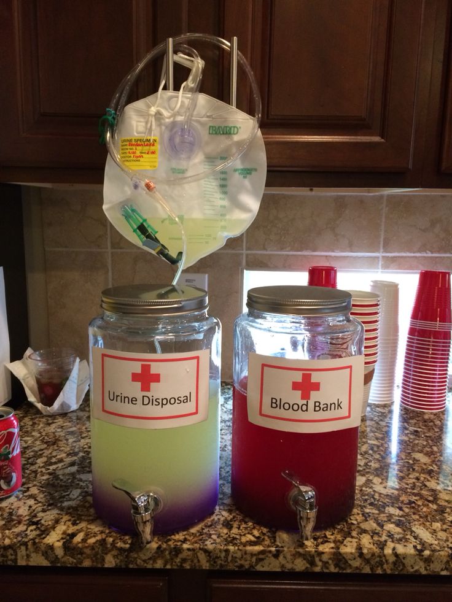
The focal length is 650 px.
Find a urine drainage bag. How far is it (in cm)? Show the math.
Position in the image: (182, 164)
Edge pixels: (175, 280), (190, 34)
Apparent size = sqrt((190 - 175)**2 + (280 - 34)**2) = 246 px
Real size ~ 39.5 cm
Depth = focal length * real size / apparent size = 650 * 39.5 / 246 = 104.4 cm
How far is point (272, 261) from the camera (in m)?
1.34
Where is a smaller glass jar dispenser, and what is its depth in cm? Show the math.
Position in the image: (155, 408)
Edge pixels: (148, 540), (157, 285)
Apparent size = sqrt((157 - 148)**2 + (540 - 285)**2) = 255 px
Real size ~ 32.4 cm
Depth = focal length * real size / apparent size = 650 * 32.4 / 255 = 82.6 cm
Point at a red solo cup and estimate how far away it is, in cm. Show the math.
Position in the image: (423, 409)
Edge pixels: (401, 404), (444, 409)
Apparent size = sqrt((444 - 401)**2 + (409 - 404)**2) = 43 px
Real size ~ 8.3 cm
Depth = focal length * real size / apparent size = 650 * 8.3 / 43 = 125.5 cm
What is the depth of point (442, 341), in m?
1.22
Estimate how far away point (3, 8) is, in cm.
99.8
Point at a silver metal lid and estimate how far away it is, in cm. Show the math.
Position in the image: (153, 299)
Edge pixels: (101, 301), (207, 299)
Apparent size = sqrt((207 - 101)**2 + (301 - 299)**2) = 106 px
Real size ~ 13.3 cm
Depth = focal length * real size / apparent size = 650 * 13.3 / 106 = 81.6 cm
